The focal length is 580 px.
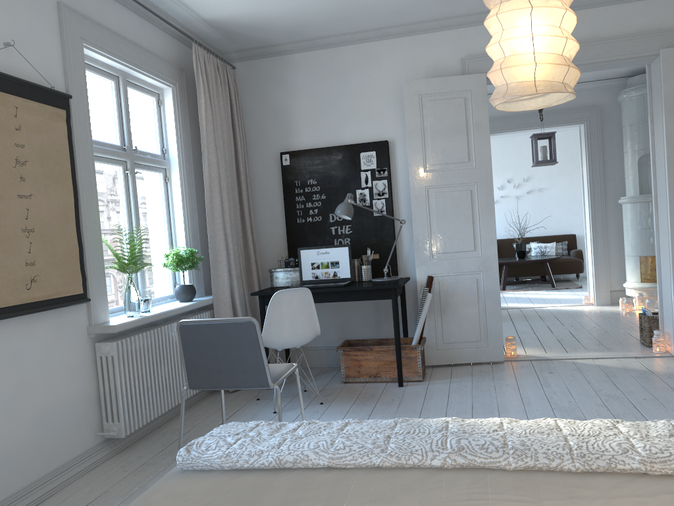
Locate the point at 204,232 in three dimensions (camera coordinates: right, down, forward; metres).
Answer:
(-1.08, -0.25, 4.76)

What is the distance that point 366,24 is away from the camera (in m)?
4.70

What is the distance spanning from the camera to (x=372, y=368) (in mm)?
4475

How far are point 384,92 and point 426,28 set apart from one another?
23.6 inches

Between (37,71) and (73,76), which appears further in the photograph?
(73,76)

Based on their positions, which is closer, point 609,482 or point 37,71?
point 609,482

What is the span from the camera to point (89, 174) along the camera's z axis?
3.33m

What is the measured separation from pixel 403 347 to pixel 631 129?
4461mm

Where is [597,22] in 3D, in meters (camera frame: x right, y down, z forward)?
(2.02, -1.87, 4.52)

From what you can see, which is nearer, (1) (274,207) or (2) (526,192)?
(1) (274,207)

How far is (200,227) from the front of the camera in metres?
4.70

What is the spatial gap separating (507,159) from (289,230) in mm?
7539

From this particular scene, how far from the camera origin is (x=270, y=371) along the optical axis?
311 cm

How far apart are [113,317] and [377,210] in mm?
2313

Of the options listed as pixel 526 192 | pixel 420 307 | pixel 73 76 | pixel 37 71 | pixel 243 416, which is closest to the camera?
pixel 37 71

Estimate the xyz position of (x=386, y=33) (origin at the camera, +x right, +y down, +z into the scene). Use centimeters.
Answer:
(40, -190, 481)

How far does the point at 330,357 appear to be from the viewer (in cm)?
515

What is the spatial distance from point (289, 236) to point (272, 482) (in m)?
3.78

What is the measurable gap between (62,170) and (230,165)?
1799 millimetres

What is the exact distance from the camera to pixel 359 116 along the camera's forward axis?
16.3ft

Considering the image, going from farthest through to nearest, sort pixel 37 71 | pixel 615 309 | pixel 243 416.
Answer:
1. pixel 615 309
2. pixel 243 416
3. pixel 37 71

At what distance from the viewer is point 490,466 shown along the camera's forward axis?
138 cm

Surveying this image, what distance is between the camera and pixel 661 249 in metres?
4.70
